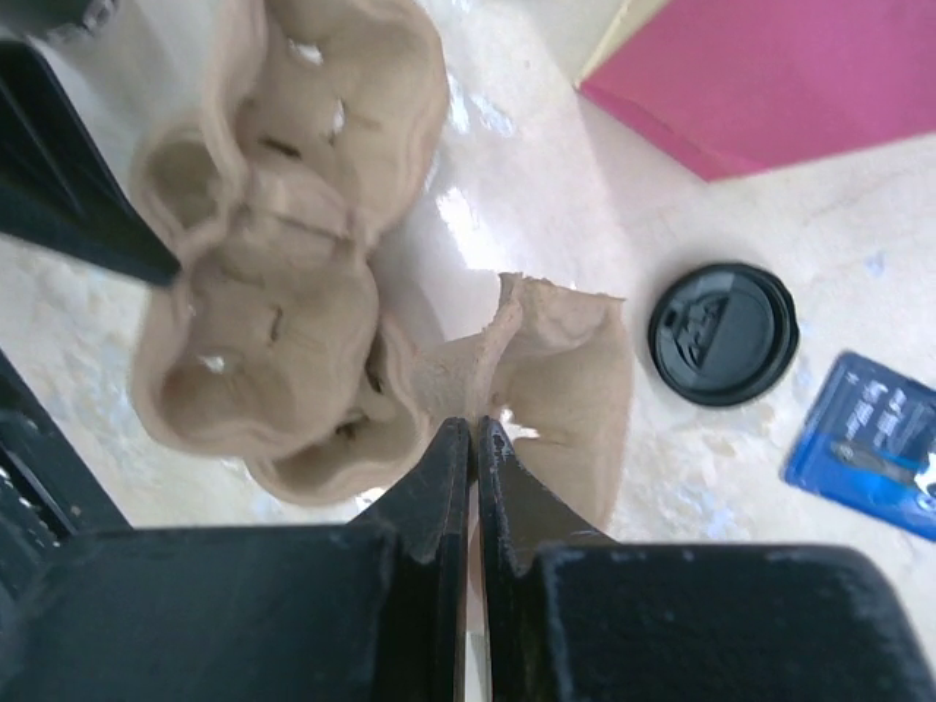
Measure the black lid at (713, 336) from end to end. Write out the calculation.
True size: about 9.0 cm
Opposite edges: (652, 349), (795, 320)
Apparent size = sqrt((795 - 652)^2 + (349 - 320)^2) = 146 px
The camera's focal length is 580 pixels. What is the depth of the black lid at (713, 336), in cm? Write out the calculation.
Depth = focal length * true size / apparent size = 580 * 9.0 / 146 = 35.8 cm
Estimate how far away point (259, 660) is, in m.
0.03
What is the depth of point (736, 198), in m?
0.37
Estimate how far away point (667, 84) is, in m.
0.28
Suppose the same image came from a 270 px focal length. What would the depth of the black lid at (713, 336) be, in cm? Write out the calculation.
Depth = focal length * true size / apparent size = 270 * 9.0 / 146 = 16.6 cm
